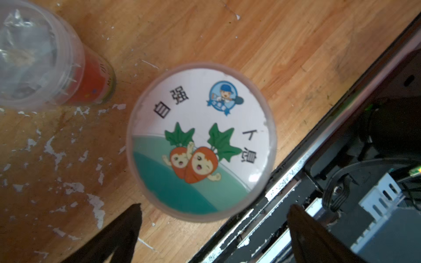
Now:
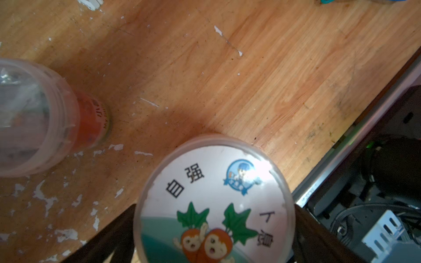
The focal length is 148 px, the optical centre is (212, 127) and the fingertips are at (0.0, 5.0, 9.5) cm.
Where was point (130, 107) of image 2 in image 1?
[132, 69]
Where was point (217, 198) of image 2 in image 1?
[201, 118]
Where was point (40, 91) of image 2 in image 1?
[49, 32]
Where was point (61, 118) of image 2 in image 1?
[68, 56]
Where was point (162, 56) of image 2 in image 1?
[162, 20]
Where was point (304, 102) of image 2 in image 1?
[301, 65]
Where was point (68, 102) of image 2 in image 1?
[75, 44]
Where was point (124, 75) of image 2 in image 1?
[127, 38]
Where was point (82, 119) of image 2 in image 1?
[87, 66]
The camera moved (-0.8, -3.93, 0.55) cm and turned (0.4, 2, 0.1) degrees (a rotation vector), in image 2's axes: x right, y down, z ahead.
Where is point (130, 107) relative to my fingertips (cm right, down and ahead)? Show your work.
In image 1: (132, 69)
Lens distortion: small
Corrected for the turn = (132, 69) rotated by (-0.4, -2, -0.1) degrees = (125, 69)
Disparity in y = 69 − 107 = -38 px
Pixels from centre = 69 − 127 = -58 px
Depth = (focal length × move down − pixels from centre × move ahead) / disparity = (148 × (-3.93) − (-58) × 0.55) / (-38) = (-581.64 − (-31.9)) / (-38) = -549.74 / (-38) = 14.5 cm
Right of the camera ≈ -8.1 cm
Down from the camera ≈ -1.8 cm
From the fingertips = (right, down, depth) − fingertips = (-8.1, -1.8, 14.5) − (0.0, 5.0, 9.5) = (-8.1, -6.8, 5.0) cm
Would closing now pinch that exact spot? no
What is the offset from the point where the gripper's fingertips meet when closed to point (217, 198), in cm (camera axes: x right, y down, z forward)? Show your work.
In image 1: (201, 118)
Lens distortion: small
Corrected for the turn = (201, 118) rotated by (-0.4, -2, -0.1) degrees = (196, 119)
Disparity in y = 119 − 198 = -79 px
Pixels from centre = 119 − 127 = -8 px
Depth = (focal length × move down − pixels from centre × move ahead) / disparity = (148 × (-3.93) − (-8) × 0.55) / (-79) = (-581.64 − (-4.4)) / (-79) = -577.24 / (-79) = 7.3 cm
Right of the camera ≈ 0.2 cm
Down from the camera ≈ 3.3 cm
From the fingertips = (right, down, depth) − fingertips = (0.2, 3.3, 7.3) − (0.0, 5.0, 9.5) = (0.2, -1.7, -2.2) cm
Would closing now pinch that exact spot? no
